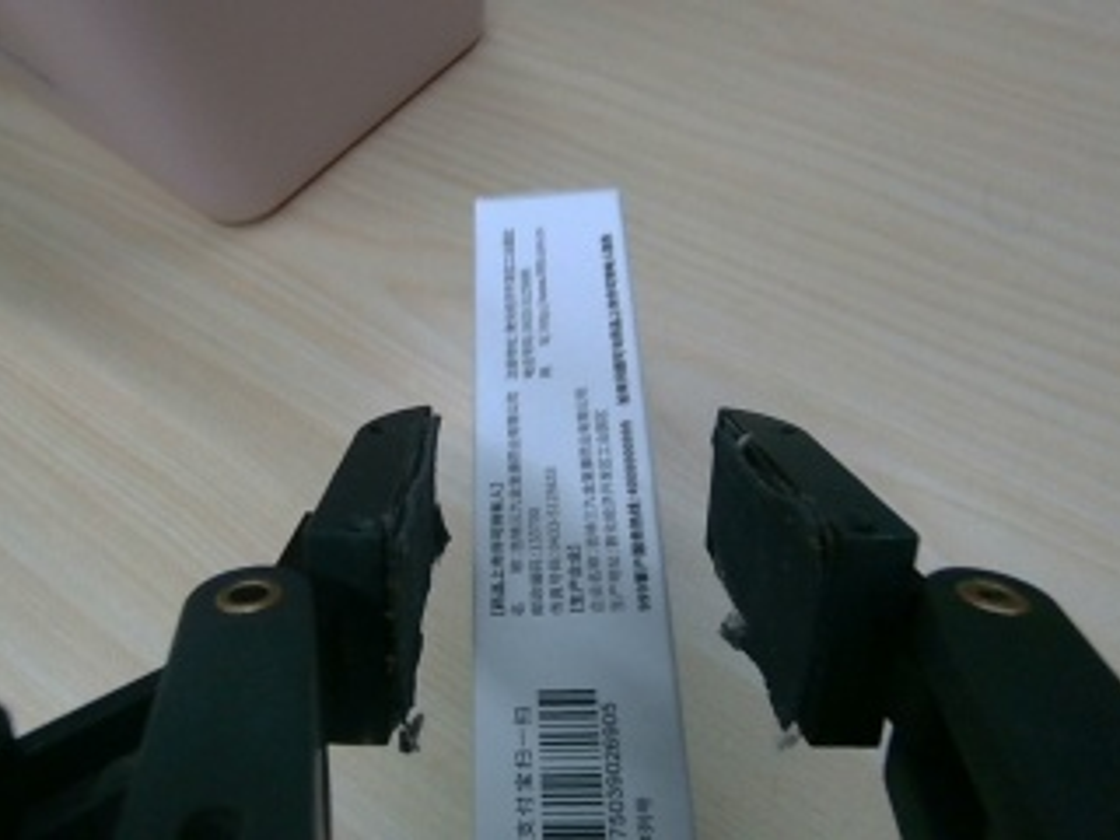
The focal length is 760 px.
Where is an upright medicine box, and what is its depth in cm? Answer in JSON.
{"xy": [565, 526], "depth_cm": 11.5}
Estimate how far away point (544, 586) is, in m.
0.111
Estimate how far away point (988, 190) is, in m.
0.259
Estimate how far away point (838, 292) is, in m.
0.243
